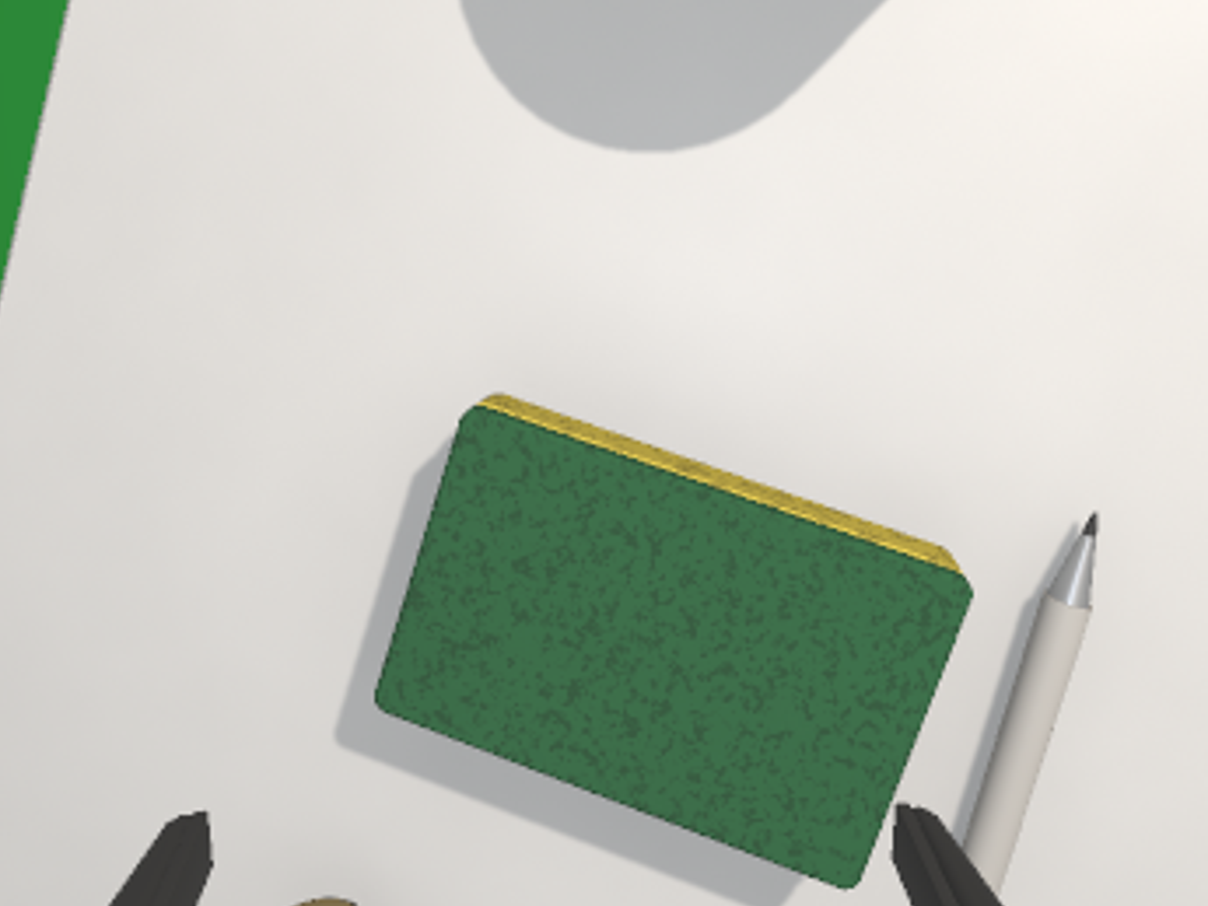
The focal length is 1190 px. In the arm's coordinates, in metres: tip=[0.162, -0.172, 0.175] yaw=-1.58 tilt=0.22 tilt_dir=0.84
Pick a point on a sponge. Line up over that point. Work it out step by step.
Sponge: at (674, 638)
Going straight down, the gripper lands at: (647, 538)
Gap right in the picture ≈ 0.005 m
Gap up in the picture ≈ -0.019 m
Picture right, in the arm's axes = (cos(yaw), sin(yaw)) = (cos(-1.58), sin(-1.58)) = (-0.009, -1.000)
Picture up, in the arm's axes = (-sin(yaw), cos(yaw)) = (1.000, -0.009)
Move = gap right × picture right + gap up × picture up = 0.005 × (-0.009, -1.000) + (-0.019) × (1.000, -0.009) = (-0.019, -0.005) m
Target = tip + move = (0.162, -0.172) + (-0.019, -0.005) = (0.143, -0.177) m
Distance to move = √((-0.019)² + (-0.005)²) = 0.01965 m
Lined up before the move (within 0.02 m)? 0.01965 < 0.02, so yes
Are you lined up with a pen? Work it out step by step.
Pen: at (989, 848)
Going straight down, the gripper lands at: (647, 538)
Gap right in the picture ≈ 0.066 m
Gap up in the picture ≈ -0.064 m
Picture right, in the arm's axes = (cos(yaw), sin(yaw)) = (cos(-1.58), sin(-1.58)) = (-0.009, -1.000)
Picture up, in the arm's axes = (-sin(yaw), cos(yaw)) = (1.000, -0.009)
Move = gap right × picture right + gap up × picture up = 0.066 × (-0.009, -1.000) + (-0.064) × (1.000, -0.009) = (-0.065, -0.065) m
Target = tip + move = (0.162, -0.172) + (-0.065, -0.065) = (0.097, -0.237) m
Distance to move = √((-0.065)² + (-0.065)²) = 0.092 m
Lined up (within 0.02 m)? 0.092 ≥ 0.02, so no
